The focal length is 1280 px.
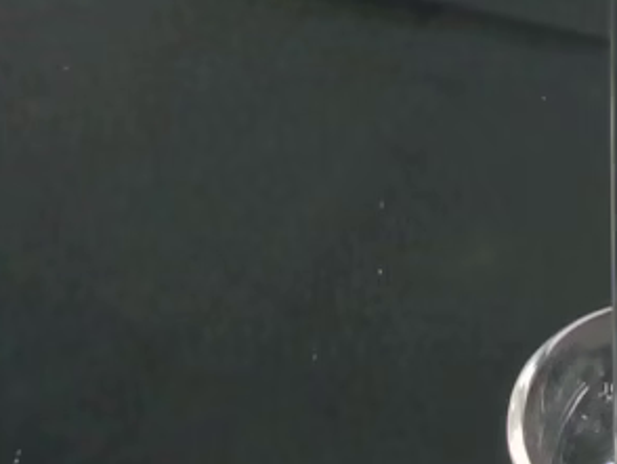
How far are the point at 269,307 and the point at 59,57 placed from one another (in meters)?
0.168

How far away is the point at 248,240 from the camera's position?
448mm

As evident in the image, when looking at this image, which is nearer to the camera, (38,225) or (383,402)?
(383,402)

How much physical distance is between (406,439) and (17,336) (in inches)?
5.35

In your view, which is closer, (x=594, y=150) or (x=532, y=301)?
(x=532, y=301)

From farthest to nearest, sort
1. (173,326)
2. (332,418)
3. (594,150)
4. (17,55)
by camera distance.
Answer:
(17,55) > (594,150) > (173,326) > (332,418)

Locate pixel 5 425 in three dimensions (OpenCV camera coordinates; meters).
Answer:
(-0.092, 0.060, 0.405)

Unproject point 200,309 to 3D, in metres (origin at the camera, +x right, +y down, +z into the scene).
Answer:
(-0.035, 0.026, 0.428)

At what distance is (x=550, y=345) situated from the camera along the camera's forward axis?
27.0 cm

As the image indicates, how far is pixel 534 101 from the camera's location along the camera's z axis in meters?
0.479

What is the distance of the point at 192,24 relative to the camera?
54.1 centimetres

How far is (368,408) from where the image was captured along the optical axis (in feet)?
1.275

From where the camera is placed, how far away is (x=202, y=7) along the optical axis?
0.548 metres

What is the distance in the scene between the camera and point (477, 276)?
42.1cm

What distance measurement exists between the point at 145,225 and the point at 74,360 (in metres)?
0.062

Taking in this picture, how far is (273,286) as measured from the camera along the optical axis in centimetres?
43.0

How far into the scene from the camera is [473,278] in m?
0.421

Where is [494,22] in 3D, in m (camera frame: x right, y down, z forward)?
(0.074, -0.084, 0.516)

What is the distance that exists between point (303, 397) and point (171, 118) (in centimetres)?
14.8

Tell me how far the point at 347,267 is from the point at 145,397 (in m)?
0.080

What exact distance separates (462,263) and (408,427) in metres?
0.069

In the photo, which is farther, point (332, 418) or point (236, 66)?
point (236, 66)

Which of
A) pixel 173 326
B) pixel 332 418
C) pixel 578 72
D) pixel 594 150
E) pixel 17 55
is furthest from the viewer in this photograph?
pixel 17 55
